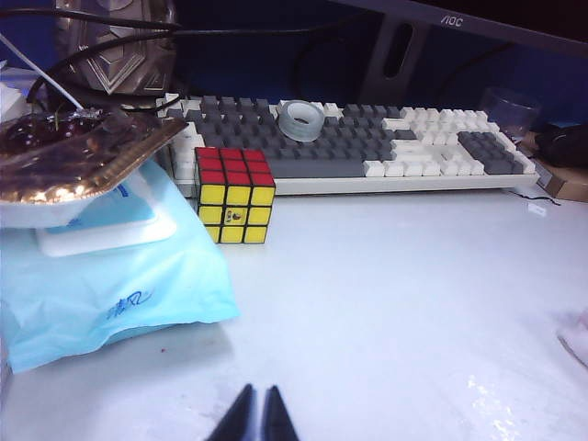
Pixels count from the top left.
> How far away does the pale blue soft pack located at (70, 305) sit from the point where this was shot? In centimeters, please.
Roughly 21.3 cm from the viewpoint.
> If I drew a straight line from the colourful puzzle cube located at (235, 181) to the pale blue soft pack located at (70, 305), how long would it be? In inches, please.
My estimate is 5.2 in.
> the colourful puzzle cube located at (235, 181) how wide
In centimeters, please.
Close to 5.5 cm.
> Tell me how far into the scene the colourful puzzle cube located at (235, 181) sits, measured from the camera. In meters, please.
Close to 0.300 m.
